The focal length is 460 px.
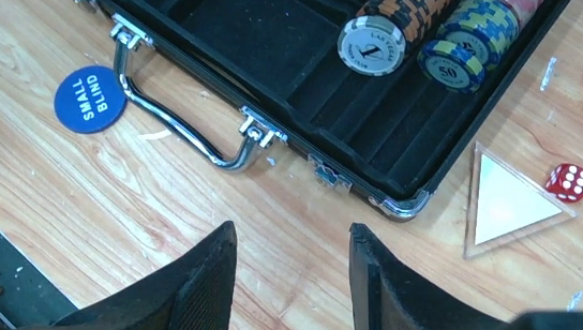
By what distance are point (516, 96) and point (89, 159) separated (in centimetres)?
27.4

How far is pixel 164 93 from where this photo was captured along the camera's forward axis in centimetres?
30.6

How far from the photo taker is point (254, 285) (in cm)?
26.4

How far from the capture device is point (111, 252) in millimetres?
277

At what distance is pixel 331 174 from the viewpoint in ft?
0.81

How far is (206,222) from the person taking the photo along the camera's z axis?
278 mm

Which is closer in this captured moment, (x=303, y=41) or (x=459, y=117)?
(x=459, y=117)

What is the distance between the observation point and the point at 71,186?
0.957 ft

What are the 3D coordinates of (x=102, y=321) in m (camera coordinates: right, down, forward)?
(-0.029, 0.024, 0.071)

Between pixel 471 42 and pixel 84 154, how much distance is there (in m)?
0.24

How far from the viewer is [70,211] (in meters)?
0.29

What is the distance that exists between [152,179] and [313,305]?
0.12 m

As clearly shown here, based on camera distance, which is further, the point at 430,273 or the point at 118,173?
the point at 118,173

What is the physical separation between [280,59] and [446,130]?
113mm

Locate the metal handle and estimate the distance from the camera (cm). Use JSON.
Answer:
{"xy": [185, 129], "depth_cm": 28.6}

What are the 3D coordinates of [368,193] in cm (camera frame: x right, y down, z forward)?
(4.1, 1.5, 24.1)

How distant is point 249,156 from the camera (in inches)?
10.51

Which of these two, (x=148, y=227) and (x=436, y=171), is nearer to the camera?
(x=436, y=171)
